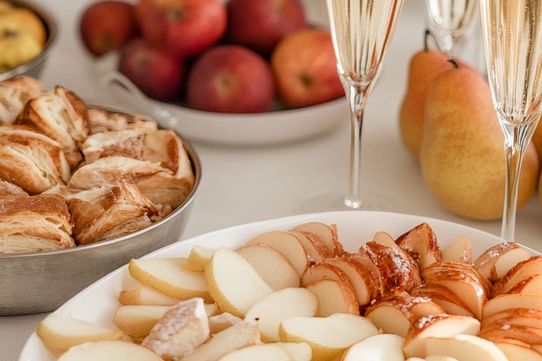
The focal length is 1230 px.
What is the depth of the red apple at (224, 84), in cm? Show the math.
Edges: (186, 84), (274, 84)
True size ≈ 7.6 cm
Size in pixels = 274 - 186 = 88 px
Distance = focal length · true size / size in pixels = 1230 · 7.6 / 88 = 106.2 cm
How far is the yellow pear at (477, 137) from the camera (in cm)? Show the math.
Edges: (474, 69), (474, 220)
True size ≈ 11.4 cm
Size in pixels = 220 - 69 = 151 px
Distance = focal length · true size / size in pixels = 1230 · 11.4 / 151 = 92.9 cm
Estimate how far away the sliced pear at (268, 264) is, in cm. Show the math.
Edges: (236, 248), (299, 285)
True size ≈ 4.7 cm
Size in pixels = √((299 - 236)² + (285 - 248)²) = 73 px
Distance = focal length · true size / size in pixels = 1230 · 4.7 / 73 = 79.2 cm
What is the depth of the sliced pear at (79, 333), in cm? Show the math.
Edges: (46, 348), (116, 328)
True size ≈ 4.3 cm
Size in pixels = √((116 - 46)² + (348 - 328)²) = 73 px
Distance = focal length · true size / size in pixels = 1230 · 4.3 / 73 = 72.5 cm
